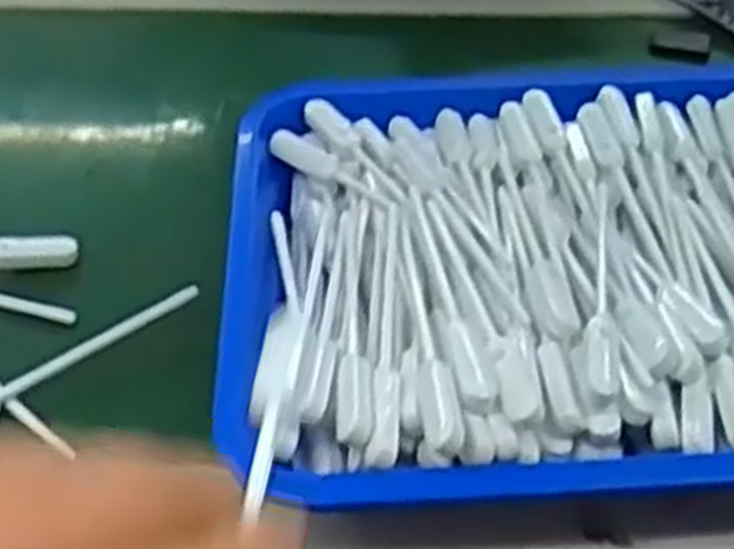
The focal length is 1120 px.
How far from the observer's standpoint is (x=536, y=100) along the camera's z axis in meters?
0.594

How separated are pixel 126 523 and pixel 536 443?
0.224 meters

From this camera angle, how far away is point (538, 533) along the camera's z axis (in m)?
0.464

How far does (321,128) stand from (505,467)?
0.230 m

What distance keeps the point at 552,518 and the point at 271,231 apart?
185mm

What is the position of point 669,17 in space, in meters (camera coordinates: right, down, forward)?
(0.200, -0.170, 0.715)

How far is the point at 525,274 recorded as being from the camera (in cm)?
50.1

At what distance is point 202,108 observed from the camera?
0.754 metres

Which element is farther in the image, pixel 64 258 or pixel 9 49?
pixel 9 49

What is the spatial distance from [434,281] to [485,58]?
0.302 metres

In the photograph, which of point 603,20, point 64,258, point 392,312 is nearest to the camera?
point 392,312

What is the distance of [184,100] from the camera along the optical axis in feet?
2.491

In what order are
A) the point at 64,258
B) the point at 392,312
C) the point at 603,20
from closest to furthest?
the point at 392,312
the point at 64,258
the point at 603,20

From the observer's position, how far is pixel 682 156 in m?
0.582

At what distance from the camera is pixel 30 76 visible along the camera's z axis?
752 millimetres

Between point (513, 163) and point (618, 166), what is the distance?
0.178ft

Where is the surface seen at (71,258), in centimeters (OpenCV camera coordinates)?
(-15.0, -0.9, 57.8)

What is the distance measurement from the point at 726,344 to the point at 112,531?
304 mm

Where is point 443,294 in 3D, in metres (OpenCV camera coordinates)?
(0.034, 0.008, 0.496)

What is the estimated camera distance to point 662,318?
0.478 metres

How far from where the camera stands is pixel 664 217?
0.546m

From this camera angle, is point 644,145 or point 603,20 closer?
point 644,145

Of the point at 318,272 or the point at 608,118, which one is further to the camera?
the point at 608,118
